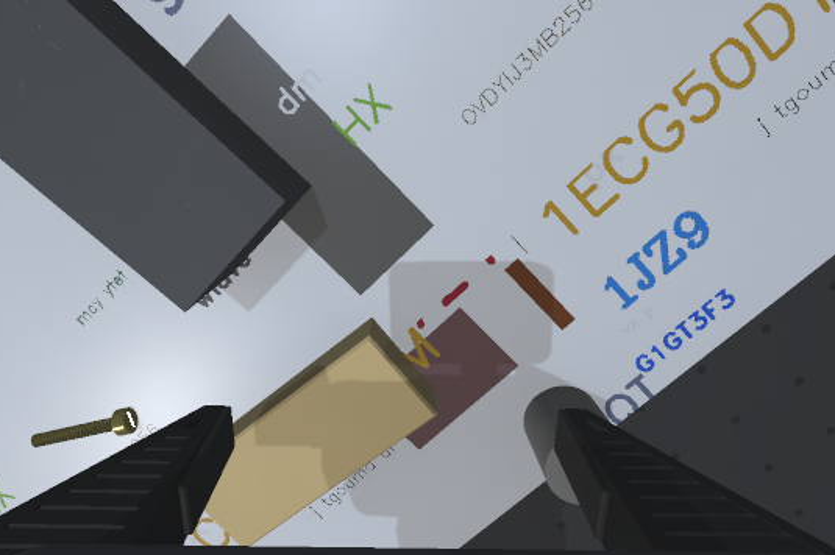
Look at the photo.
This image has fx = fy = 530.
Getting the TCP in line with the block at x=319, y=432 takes 3.0 cm left and 5.3 cm down.
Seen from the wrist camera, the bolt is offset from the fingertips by 13.2 cm left.
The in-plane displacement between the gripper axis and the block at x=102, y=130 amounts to 8.4 cm left and 6.2 cm up.
